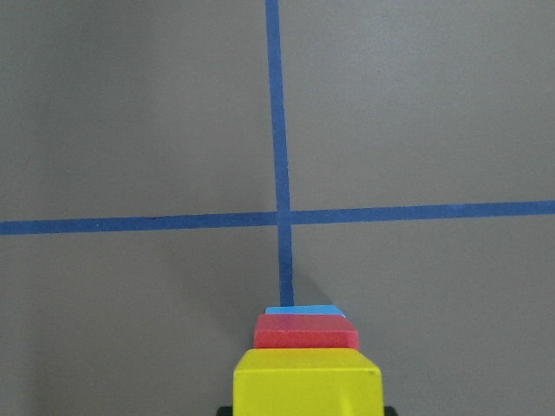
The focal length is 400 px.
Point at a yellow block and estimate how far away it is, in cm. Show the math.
Location: (284, 381)
Edge pixels: (233, 382), (381, 382)
Apparent size = 381 − 233 = 148 px
True size ≈ 5.6 cm
Distance from the camera = focal length × true size ÷ apparent size = 400 × 5.6 ÷ 148 = 15.1 cm
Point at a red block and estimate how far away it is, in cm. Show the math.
Location: (278, 331)
Edge pixels: (255, 331), (356, 332)
Apparent size = √((356 − 255)² + (332 − 331)²) = 101 px
True size ≈ 5.2 cm
Distance from the camera = focal length × true size ÷ apparent size = 400 × 5.2 ÷ 101 = 20.6 cm
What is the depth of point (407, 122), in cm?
30.0
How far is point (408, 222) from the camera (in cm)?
29.3
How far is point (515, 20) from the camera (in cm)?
30.6
